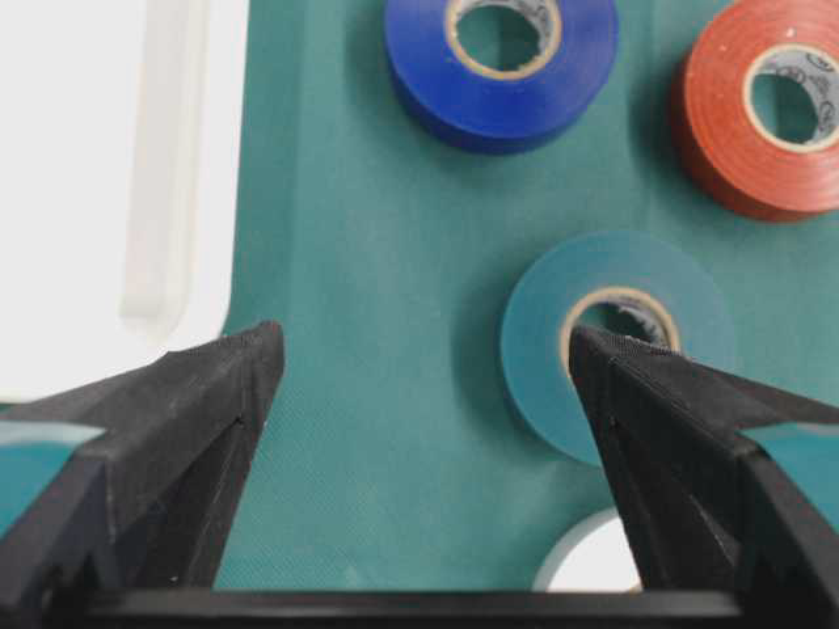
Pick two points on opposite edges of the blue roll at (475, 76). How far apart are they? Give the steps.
Physical size ≈ 6.8 cm
Opposite edges: (393, 76), (607, 76)
Size in pixels = 607 - 393 = 214 px
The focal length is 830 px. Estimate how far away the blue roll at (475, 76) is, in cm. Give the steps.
Distance = focal length * physical size / size in pixels = 830 * 6.8 / 214 = 26.4 cm
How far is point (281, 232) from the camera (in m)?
0.27
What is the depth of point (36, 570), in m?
0.08
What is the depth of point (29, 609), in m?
0.08
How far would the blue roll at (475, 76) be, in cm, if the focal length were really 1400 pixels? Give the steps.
Distance = focal length * physical size / size in pixels = 1400 * 6.8 / 214 = 44.5 cm
